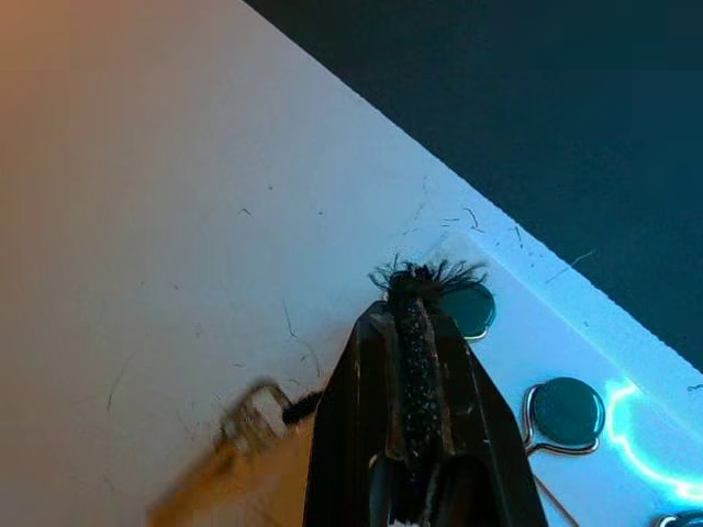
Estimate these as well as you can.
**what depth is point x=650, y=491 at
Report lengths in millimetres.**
115 millimeters

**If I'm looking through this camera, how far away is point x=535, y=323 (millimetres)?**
141 millimeters

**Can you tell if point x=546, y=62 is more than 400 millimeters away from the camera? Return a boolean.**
false

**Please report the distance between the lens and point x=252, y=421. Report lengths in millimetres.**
158 millimeters

